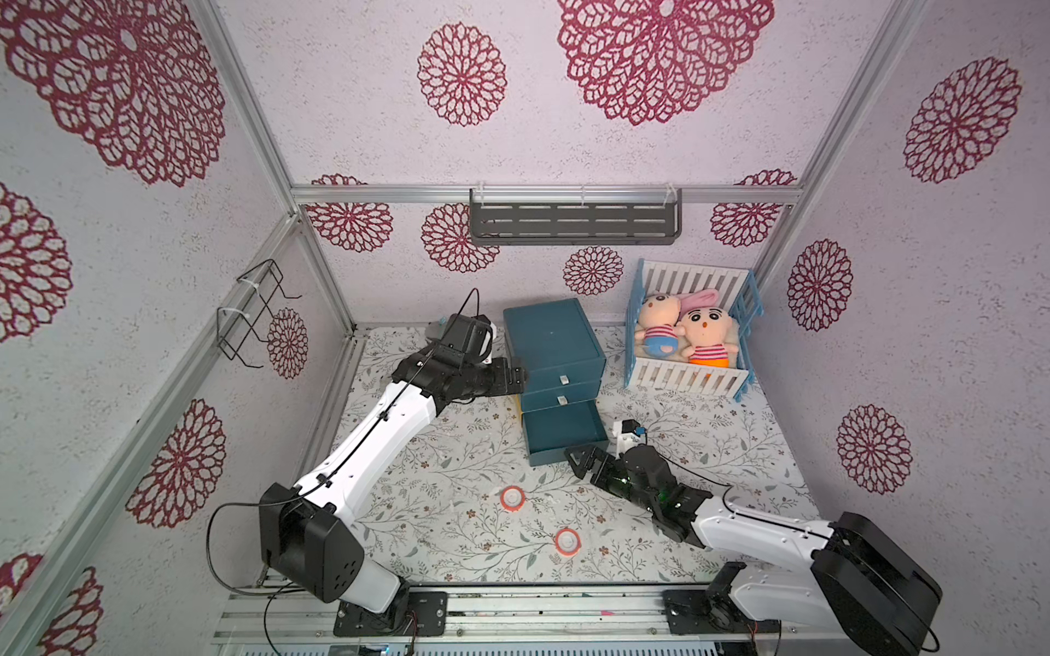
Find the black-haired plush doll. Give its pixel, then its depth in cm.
(704, 326), 102.5 cm
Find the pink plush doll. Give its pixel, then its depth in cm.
(659, 315), 107.4 cm
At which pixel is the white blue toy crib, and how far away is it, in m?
(689, 328), 1.043 m
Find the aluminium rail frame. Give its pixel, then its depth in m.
(588, 621), 0.749 m
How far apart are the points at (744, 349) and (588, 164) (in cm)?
61.6
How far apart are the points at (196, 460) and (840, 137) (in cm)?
138.2
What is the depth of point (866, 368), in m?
0.809
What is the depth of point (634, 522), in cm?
86.7
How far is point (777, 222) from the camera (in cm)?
103.0
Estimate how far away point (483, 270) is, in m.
1.139
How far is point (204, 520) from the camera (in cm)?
71.9
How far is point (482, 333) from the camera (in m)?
0.627
